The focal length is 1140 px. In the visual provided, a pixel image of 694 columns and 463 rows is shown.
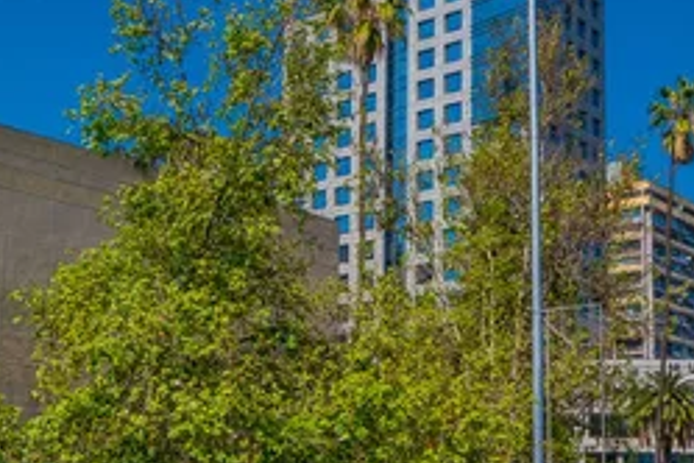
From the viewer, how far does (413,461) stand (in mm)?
19980

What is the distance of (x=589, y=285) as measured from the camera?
31.5m

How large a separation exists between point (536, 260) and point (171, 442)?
243 inches

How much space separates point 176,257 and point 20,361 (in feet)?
56.8

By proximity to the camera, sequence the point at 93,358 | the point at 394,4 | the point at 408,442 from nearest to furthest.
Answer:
the point at 93,358
the point at 408,442
the point at 394,4

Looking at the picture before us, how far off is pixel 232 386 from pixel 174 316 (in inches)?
52.0

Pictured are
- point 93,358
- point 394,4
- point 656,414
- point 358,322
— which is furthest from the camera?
point 656,414

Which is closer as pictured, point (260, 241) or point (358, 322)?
point (260, 241)

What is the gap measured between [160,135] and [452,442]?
8114 millimetres

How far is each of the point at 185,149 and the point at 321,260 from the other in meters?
24.7

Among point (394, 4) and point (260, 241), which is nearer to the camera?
point (260, 241)

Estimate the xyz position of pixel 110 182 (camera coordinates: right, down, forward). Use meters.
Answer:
(-7.75, -1.60, 37.01)

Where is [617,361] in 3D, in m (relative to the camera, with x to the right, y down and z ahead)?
(8.88, 4.33, 38.49)

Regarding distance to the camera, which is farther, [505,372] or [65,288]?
[505,372]

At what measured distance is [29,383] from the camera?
3358 centimetres

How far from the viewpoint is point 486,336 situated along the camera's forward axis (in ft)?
89.4

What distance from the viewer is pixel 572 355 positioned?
2774 centimetres

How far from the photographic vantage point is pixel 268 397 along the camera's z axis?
55.6ft

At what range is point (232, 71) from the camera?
1993 centimetres

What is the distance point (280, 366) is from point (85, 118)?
5414 millimetres

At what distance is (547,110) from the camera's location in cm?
3023

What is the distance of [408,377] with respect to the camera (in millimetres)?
21751

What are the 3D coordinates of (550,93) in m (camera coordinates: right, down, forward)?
(5.16, -3.49, 30.39)
